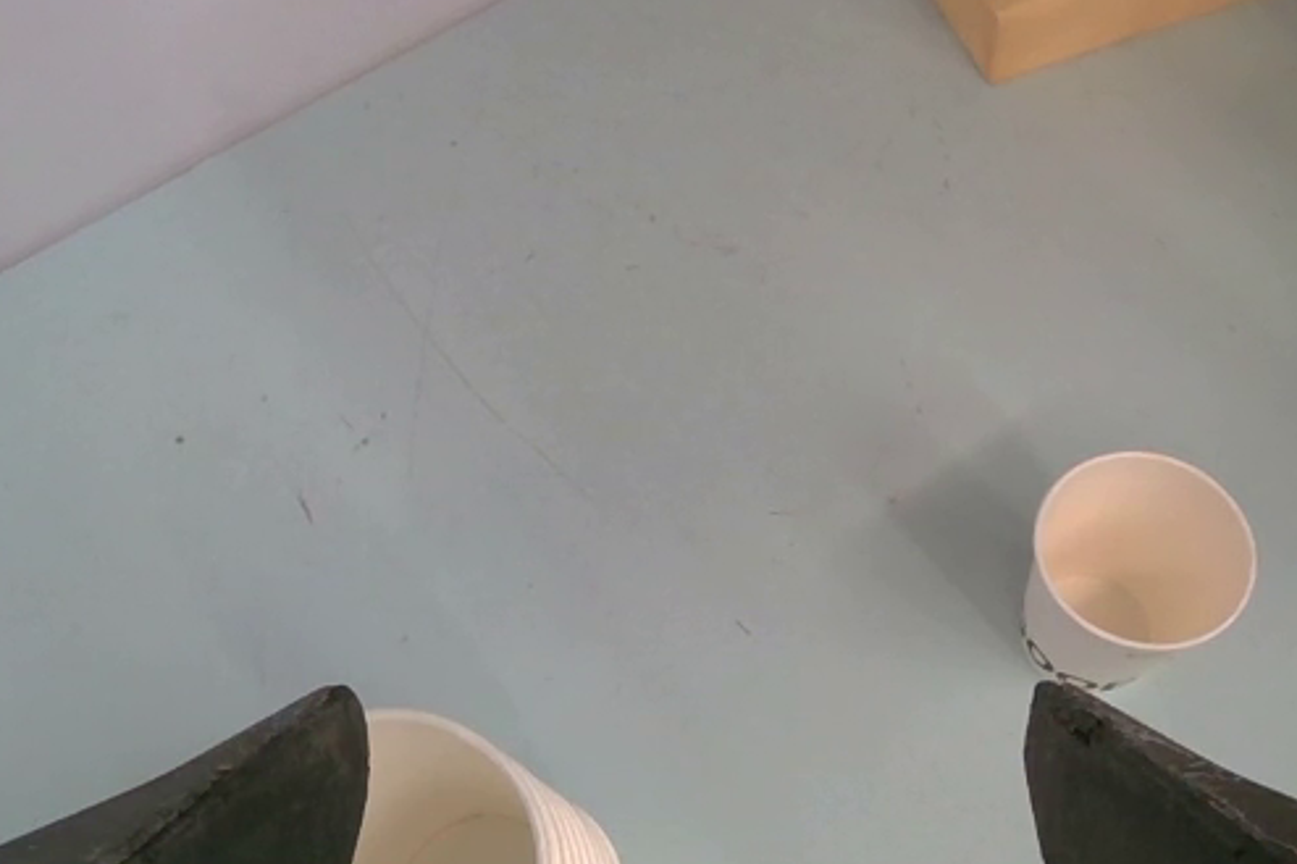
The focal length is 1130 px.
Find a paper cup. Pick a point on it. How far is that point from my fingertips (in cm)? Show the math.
Where the fingertips would meet: at (695, 707), depth ≈ 14.9 cm
Paper cup: at (1146, 547), depth ≈ 52.0 cm
Ahead = object depth − fingertip depth = 52.0 − 14.9 = 37.1 cm
Right of the fingertips ≈ 20.4 cm
Down from the fingertips ≈ -2.9 cm
Total distance = √(ahead² + right² + down²) = √(37.1² + 20.4² + (-2.9)²) = 42.4 cm
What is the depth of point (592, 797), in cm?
54.6
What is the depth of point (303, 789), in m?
0.125
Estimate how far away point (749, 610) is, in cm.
57.7
